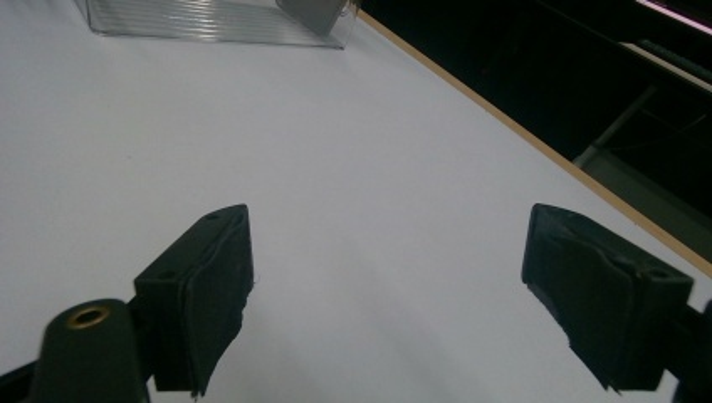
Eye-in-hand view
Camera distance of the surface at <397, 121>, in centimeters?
34.0 cm.
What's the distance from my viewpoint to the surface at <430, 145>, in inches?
12.9 in.
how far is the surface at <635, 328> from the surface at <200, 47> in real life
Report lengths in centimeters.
34.3 cm.
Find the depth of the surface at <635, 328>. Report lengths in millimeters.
65 mm.
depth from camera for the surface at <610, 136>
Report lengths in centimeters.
145.0 cm.
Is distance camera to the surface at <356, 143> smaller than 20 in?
Yep.
